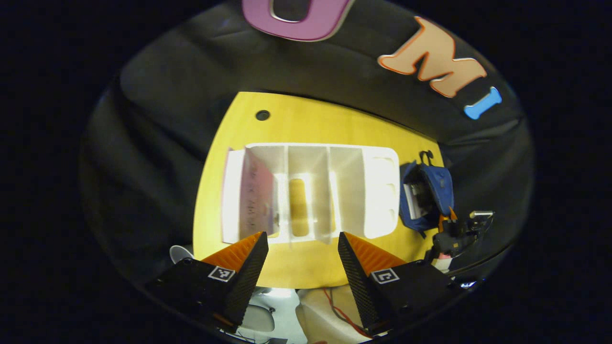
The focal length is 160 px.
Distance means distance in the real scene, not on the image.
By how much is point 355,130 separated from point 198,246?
0.712m

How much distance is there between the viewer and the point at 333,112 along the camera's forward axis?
1.804ft

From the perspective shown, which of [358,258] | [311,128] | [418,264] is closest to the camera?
[418,264]

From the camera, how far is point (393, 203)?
32.4 centimetres

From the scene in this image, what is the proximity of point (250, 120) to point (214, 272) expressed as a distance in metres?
0.515

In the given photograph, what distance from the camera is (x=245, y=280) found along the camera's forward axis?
77 mm

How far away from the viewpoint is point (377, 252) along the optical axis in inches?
4.15

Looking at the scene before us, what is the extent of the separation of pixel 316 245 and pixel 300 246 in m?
0.050

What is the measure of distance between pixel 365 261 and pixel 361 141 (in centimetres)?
53.5

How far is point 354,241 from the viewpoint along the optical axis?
5.04 inches

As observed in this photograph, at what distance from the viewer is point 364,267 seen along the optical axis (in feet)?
0.283

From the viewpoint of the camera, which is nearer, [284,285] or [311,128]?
[284,285]

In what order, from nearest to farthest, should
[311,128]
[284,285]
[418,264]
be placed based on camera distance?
1. [418,264]
2. [284,285]
3. [311,128]

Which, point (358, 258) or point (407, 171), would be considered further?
point (407, 171)

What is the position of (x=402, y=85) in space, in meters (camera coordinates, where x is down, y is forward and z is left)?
(-0.306, 0.307, -0.283)

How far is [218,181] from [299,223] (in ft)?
0.916

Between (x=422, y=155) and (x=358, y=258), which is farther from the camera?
(x=422, y=155)

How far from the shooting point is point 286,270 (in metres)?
0.381

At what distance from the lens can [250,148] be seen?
27.2 cm

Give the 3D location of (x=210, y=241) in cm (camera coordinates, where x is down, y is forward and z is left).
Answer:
(20.8, 33.7, 27.4)

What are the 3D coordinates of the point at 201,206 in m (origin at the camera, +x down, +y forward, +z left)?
(0.098, 0.358, 0.303)

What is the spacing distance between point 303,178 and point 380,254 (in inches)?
15.29

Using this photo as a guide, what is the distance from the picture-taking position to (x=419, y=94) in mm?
318
